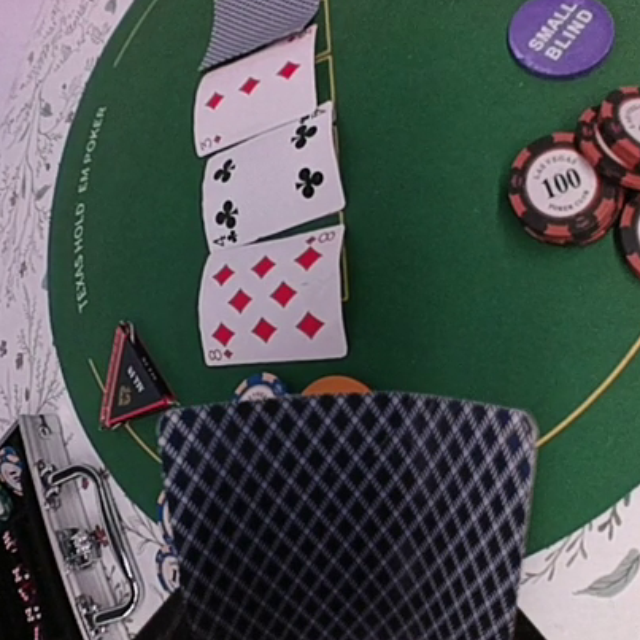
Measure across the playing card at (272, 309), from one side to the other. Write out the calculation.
Real span: about 5.9 cm
Edges: (269, 241), (276, 361)
Span in pixels = sqrt((276 - 269)^2 + (361 - 241)^2) = 120 px
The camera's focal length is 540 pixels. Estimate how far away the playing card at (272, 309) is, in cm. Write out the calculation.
Depth = focal length * real span / span in pixels = 540 * 5.9 / 120 = 26.6 cm
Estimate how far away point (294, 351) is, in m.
0.245
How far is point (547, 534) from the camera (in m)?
0.181
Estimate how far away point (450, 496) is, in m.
0.067
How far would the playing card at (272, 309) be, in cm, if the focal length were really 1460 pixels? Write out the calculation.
Depth = focal length * real span / span in pixels = 1460 * 5.9 / 120 = 71.8 cm
